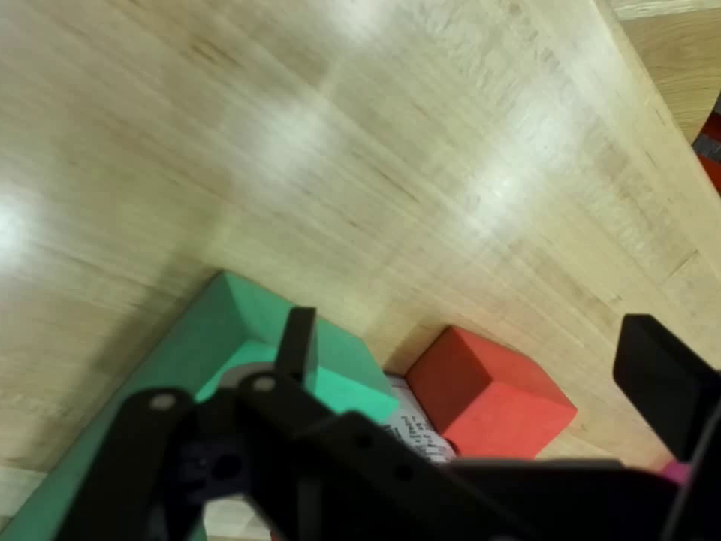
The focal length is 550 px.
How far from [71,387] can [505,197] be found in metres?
0.176

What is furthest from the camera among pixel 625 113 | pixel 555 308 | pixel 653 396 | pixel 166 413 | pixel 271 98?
pixel 555 308

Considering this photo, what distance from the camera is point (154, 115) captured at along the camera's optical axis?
0.503ft

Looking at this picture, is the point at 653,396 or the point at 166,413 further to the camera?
the point at 653,396

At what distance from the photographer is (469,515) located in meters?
0.073

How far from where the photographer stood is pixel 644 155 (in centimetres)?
23.5

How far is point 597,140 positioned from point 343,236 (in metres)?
0.110

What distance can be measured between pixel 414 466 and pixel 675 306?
0.292 metres

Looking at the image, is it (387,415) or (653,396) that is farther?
(387,415)

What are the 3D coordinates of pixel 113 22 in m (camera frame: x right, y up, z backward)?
(-0.061, 0.062, -0.137)

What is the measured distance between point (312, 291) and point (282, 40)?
92mm

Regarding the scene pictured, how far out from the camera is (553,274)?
0.259 meters

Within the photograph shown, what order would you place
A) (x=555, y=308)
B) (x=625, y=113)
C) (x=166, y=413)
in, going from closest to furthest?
(x=166, y=413) < (x=625, y=113) < (x=555, y=308)

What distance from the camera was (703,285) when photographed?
0.316 metres

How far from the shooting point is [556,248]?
0.249 meters

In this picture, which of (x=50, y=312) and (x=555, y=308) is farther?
(x=555, y=308)

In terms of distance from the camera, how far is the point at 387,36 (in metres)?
0.165

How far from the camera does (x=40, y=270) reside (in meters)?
0.167

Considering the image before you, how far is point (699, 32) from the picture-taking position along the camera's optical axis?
0.625m

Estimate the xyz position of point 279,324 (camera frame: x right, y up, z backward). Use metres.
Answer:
(-0.027, -0.018, -0.184)

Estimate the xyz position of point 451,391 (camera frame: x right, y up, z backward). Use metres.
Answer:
(0.039, -0.052, -0.235)

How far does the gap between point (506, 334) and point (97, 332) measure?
0.183 m

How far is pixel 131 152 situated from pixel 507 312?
18.0cm
